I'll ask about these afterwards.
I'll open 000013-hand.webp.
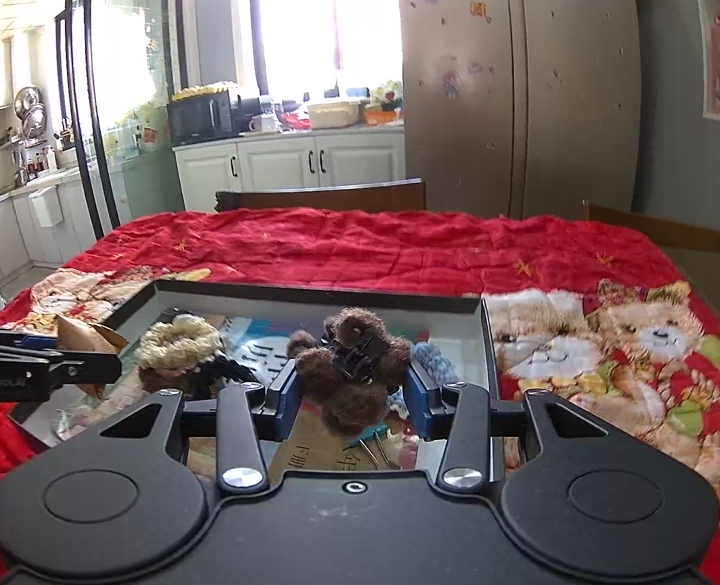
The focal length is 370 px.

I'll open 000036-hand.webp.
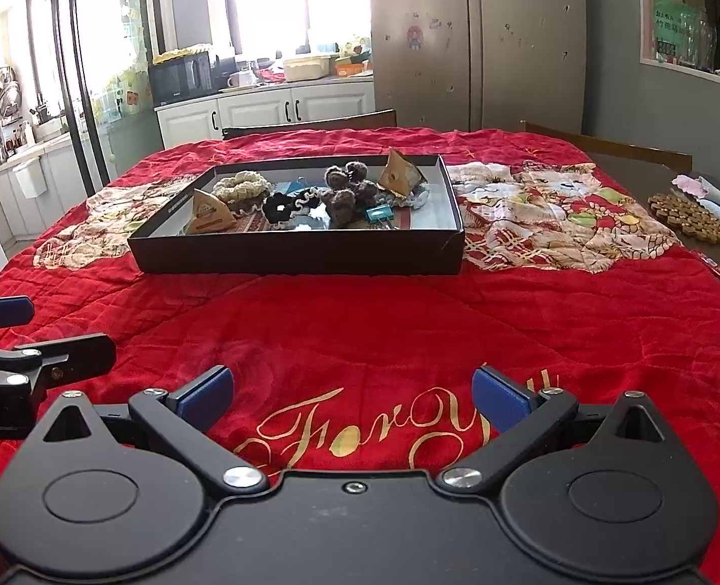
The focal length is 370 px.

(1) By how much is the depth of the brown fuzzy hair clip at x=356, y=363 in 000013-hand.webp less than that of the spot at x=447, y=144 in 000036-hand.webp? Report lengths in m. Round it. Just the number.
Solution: 0.49
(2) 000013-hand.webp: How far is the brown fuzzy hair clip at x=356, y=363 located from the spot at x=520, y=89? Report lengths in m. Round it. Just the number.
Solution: 1.30
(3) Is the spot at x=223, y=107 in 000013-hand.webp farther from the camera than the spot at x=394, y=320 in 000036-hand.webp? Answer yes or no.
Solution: Yes.
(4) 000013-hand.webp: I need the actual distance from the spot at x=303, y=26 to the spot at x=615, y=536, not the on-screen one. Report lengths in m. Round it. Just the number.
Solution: 2.44
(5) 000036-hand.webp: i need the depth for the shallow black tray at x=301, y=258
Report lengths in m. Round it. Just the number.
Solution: 0.31
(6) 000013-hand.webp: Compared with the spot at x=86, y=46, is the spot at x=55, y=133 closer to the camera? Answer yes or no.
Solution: No.
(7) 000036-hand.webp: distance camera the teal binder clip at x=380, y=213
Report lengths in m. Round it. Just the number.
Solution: 0.38
